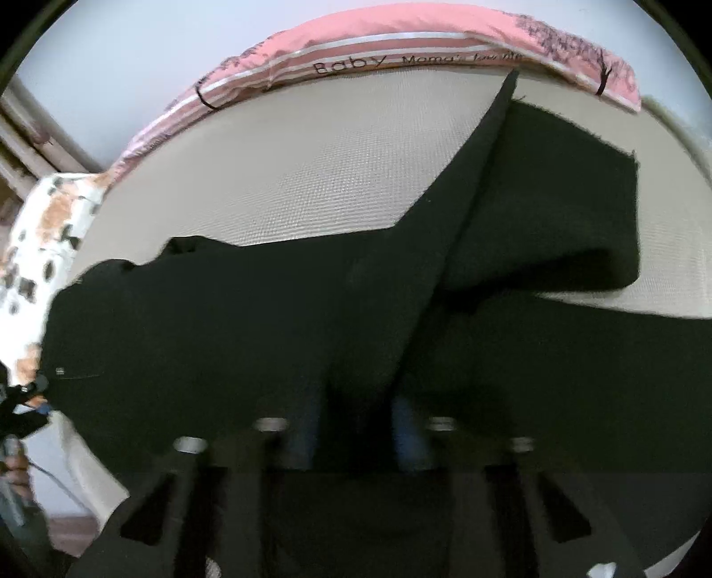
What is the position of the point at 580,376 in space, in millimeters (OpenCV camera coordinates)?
(104, 34, 92)

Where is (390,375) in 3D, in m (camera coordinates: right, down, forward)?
(0.015, 0.030, 0.110)

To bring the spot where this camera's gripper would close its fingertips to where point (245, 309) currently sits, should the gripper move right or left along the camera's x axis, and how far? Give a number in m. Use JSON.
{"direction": "left", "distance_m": 0.062}

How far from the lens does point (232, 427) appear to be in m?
0.119

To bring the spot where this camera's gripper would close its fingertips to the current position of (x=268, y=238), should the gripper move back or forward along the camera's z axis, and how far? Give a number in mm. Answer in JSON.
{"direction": "forward", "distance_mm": 46}

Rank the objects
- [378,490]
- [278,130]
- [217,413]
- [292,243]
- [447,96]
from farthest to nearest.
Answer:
[278,130] > [447,96] > [292,243] > [217,413] > [378,490]

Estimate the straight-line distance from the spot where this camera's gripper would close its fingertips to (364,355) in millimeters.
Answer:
18

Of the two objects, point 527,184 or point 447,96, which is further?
point 447,96

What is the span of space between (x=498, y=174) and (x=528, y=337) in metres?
0.109

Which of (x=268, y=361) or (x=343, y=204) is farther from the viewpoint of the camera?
(x=343, y=204)

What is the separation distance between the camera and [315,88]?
267 millimetres

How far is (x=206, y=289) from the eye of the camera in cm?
15.9

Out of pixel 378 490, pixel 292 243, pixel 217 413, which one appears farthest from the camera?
pixel 292 243

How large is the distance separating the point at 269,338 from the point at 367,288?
0.184 ft

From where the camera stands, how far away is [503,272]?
114mm

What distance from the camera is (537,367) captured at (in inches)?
3.91

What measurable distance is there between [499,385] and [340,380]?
0.228 ft

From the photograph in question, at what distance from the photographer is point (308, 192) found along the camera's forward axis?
0.184m

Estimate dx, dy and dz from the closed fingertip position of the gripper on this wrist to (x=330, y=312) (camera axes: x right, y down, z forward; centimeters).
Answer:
(-1.3, -3.1, 0.5)

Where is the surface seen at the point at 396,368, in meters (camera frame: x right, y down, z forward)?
(0.017, 0.028, 0.112)

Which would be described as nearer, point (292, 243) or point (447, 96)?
point (292, 243)

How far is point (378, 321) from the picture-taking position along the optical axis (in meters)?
0.122

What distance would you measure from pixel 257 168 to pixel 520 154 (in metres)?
0.220

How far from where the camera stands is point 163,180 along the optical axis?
0.934 feet

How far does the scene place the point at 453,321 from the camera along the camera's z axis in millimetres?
118

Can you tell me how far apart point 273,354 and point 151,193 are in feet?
1.108

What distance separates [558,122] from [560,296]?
193 mm
